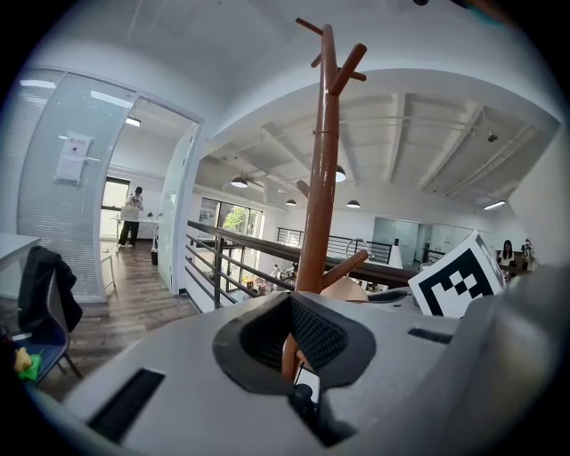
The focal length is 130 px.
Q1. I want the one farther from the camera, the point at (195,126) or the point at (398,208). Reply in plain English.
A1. The point at (398,208) is further.

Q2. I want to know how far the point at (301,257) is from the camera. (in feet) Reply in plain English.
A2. I'd estimate 0.5 feet.

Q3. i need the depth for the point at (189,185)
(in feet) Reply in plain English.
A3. About 4.8 feet.

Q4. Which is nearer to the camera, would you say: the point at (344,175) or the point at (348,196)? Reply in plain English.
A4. the point at (344,175)

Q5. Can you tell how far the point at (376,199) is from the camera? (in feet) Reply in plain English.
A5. That's 16.4 feet.

